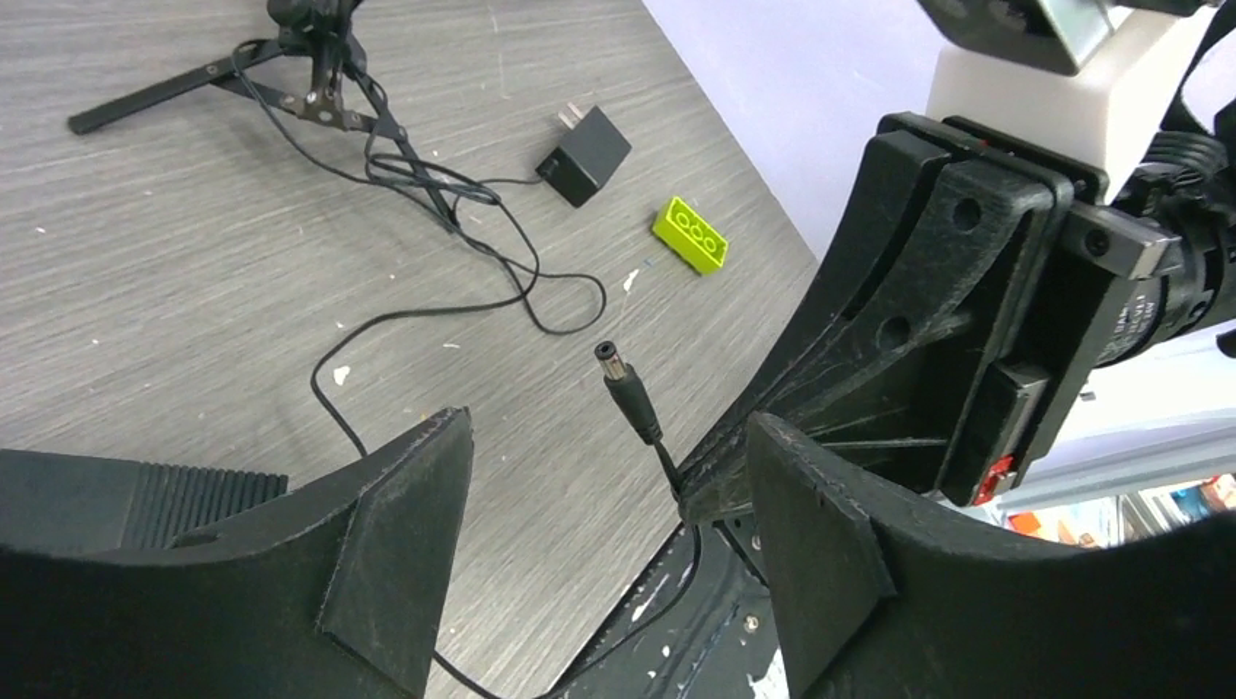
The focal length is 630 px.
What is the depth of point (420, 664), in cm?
11.2
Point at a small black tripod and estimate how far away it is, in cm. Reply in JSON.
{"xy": [337, 64], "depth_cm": 31.0}
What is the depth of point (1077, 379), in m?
0.160
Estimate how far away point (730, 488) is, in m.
0.182
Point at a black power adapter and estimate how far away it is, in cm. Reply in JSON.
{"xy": [585, 159], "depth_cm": 45.5}
